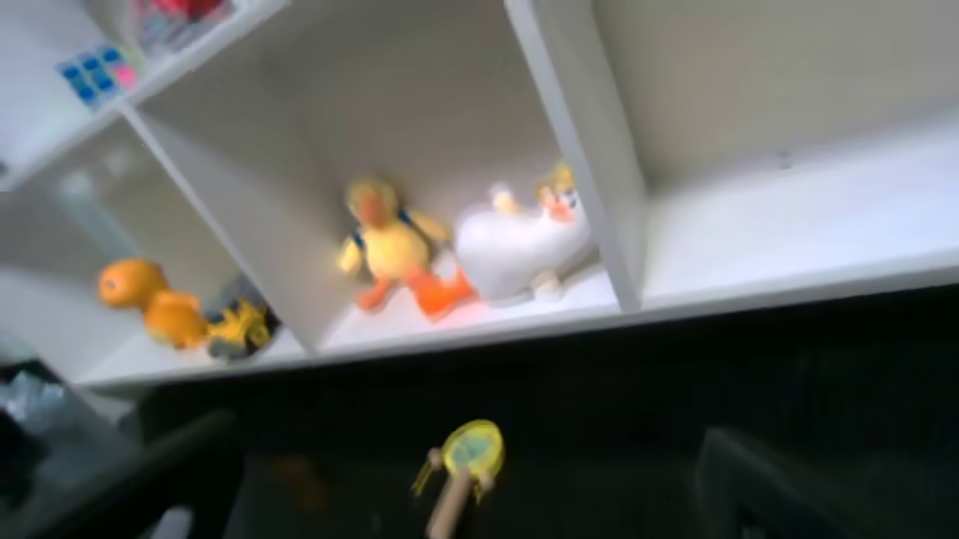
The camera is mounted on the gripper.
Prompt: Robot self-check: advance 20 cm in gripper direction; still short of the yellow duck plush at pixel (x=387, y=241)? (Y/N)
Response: Y.

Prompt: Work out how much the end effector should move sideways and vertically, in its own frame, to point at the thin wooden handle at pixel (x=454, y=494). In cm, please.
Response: left by 2.0; down by 24.1

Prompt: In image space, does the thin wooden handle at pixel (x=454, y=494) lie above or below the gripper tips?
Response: Below.

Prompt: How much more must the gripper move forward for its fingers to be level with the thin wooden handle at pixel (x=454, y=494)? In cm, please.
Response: 16.7

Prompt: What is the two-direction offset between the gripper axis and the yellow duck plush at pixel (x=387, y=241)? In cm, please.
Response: left by 9.9; down by 13.5

